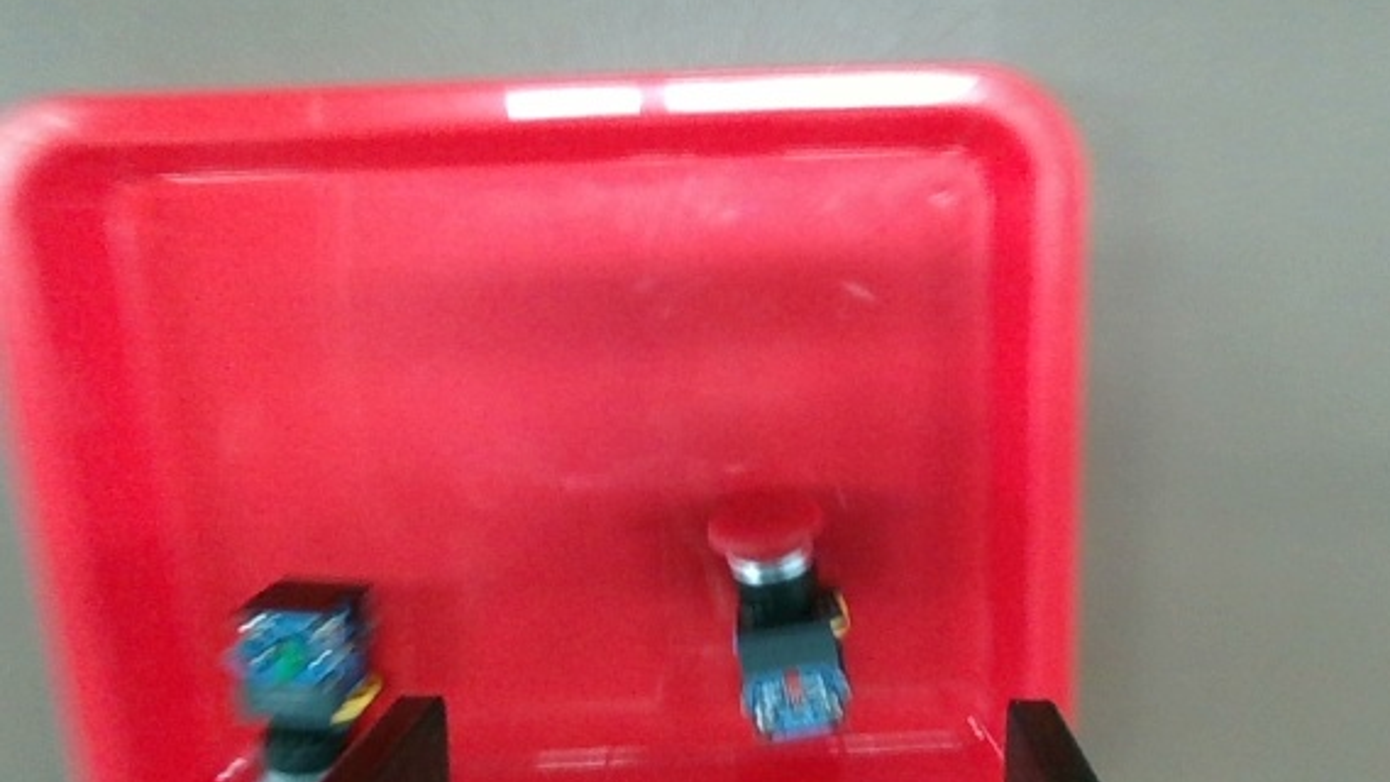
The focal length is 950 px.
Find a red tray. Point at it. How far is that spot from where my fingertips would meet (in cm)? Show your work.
Where the fingertips would meet: at (729, 720), depth ≈ 16.4 cm
Red tray: at (448, 345), depth ≈ 31.2 cm
Ahead = object depth - fingertip depth = 31.2 - 16.4 = 14.8 cm
Right of the fingertips ≈ -10.2 cm
Down from the fingertips ≈ -6.8 cm
Straight-line distance = √(ahead² + right² + down²) = √(14.8² + (-10.2)² + (-6.8)²) = 19.2 cm
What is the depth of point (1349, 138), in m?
0.310
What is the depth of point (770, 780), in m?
0.335
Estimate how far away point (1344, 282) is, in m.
0.319
